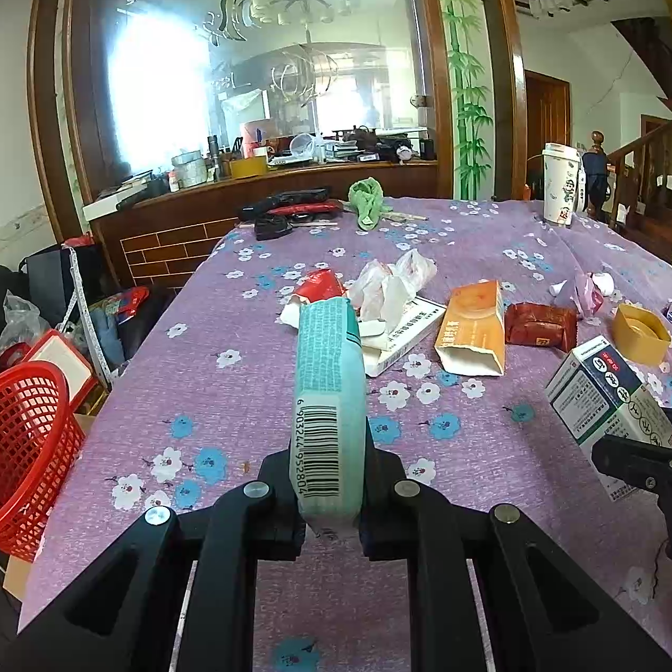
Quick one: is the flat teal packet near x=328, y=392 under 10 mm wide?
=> No.
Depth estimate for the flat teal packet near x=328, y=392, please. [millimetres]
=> 90 mm.
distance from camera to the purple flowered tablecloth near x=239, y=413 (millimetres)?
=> 224 mm.
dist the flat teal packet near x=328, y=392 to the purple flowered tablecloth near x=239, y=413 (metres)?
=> 0.154 m.
